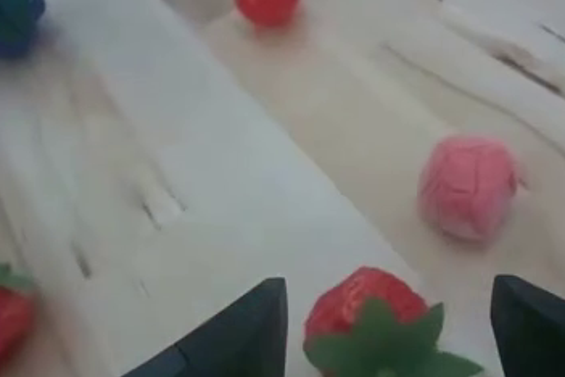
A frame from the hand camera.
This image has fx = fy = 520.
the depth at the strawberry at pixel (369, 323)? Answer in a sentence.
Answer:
Measured from the camera, the strawberry at pixel (369, 323) is 4.4 inches away.
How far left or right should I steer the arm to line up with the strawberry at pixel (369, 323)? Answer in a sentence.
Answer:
Laterally, the strawberry at pixel (369, 323) lies away from the gripper tips by 0.2 inches left.
